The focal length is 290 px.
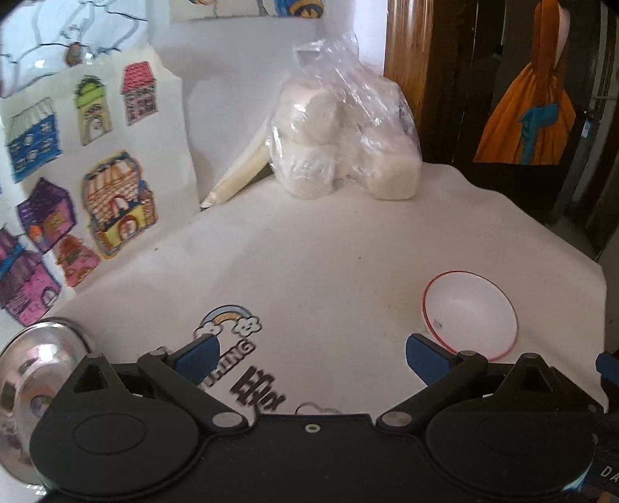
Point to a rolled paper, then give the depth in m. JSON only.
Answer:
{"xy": [240, 178], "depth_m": 0.348}

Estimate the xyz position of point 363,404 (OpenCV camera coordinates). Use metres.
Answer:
(0.037, 0.099, 0.192)

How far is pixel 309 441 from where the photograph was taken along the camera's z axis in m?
0.05

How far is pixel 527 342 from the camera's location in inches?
8.51

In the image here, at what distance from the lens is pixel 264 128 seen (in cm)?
35.1

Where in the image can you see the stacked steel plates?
[35,375]

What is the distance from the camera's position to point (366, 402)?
193 millimetres

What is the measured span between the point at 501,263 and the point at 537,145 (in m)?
0.81

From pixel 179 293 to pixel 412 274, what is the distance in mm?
230

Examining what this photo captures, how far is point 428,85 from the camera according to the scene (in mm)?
401

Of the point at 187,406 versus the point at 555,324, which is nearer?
the point at 187,406

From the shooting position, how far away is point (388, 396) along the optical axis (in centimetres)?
19.5

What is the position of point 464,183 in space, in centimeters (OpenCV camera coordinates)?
(24.4, -13.5, 40.7)

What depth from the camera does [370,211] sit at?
35.3 centimetres

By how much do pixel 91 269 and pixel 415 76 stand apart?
21.32 inches

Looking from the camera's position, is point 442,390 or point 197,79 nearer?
point 442,390

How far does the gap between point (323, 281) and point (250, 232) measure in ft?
0.34

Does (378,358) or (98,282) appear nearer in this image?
(378,358)

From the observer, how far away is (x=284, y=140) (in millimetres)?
316
